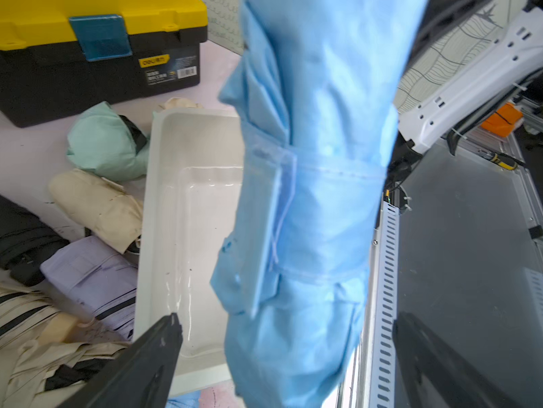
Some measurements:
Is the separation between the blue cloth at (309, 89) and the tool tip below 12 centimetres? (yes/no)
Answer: Yes.
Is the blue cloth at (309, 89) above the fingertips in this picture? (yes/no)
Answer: Yes.
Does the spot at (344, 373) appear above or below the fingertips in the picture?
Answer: Below.
